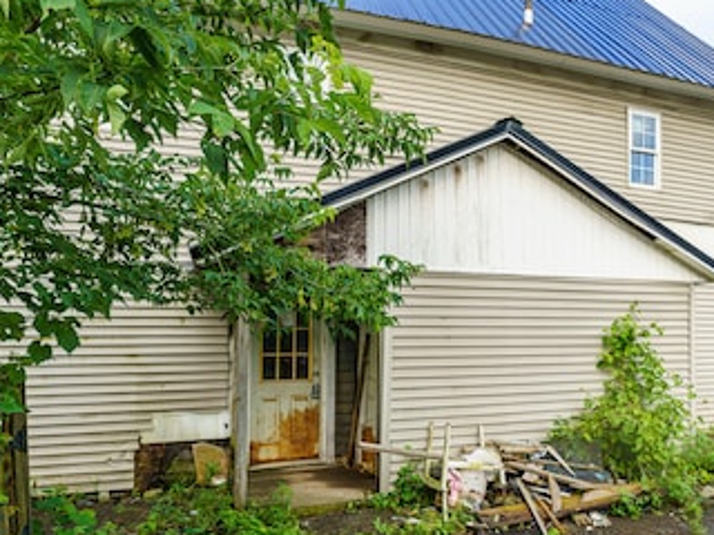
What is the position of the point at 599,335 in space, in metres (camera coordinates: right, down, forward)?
(3.47, 0.97, 7.59)

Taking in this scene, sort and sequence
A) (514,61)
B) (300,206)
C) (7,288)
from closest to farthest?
(7,288), (300,206), (514,61)

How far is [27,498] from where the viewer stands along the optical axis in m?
3.76

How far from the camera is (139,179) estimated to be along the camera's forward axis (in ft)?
11.8

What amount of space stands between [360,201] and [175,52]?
406 centimetres

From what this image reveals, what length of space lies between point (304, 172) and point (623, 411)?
5.01 m

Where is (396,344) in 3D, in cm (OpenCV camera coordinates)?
(52, 94, 678)

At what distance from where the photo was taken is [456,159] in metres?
5.77

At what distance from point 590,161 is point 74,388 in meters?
7.47

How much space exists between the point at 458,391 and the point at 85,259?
4822mm

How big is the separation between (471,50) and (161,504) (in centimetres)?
694

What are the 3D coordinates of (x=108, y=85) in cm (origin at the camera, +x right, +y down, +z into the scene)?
(-57, -43, 153)

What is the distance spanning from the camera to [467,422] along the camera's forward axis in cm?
688

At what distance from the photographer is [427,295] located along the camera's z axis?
23.0ft

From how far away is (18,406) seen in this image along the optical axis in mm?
2769

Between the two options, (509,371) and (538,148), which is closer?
(538,148)

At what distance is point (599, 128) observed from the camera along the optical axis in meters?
8.62

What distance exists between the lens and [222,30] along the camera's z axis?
7.64 ft

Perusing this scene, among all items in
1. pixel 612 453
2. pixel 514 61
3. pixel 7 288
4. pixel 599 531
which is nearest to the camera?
pixel 7 288

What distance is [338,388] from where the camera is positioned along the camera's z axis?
7.76 metres

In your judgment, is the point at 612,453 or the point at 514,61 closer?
the point at 612,453

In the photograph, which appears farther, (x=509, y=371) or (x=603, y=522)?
(x=509, y=371)

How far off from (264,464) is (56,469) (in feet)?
7.08
